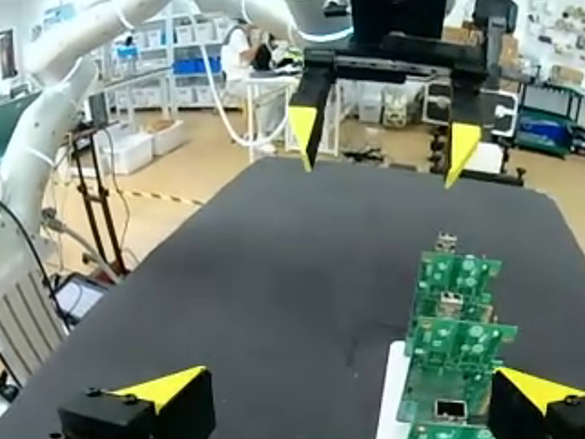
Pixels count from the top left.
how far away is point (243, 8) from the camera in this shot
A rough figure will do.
It's roughly 57 cm from the lens.
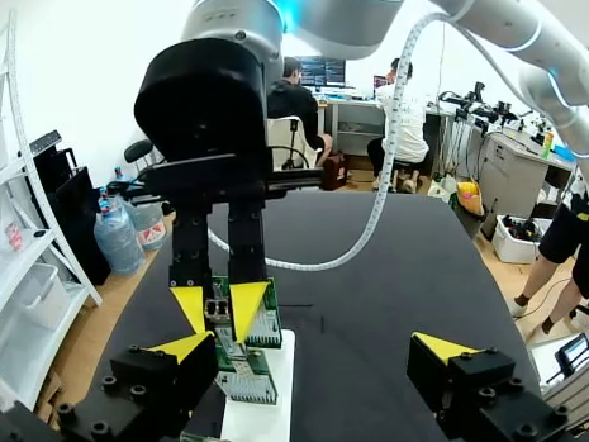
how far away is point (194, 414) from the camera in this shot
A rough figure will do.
It's roughly 25 cm from the lens.
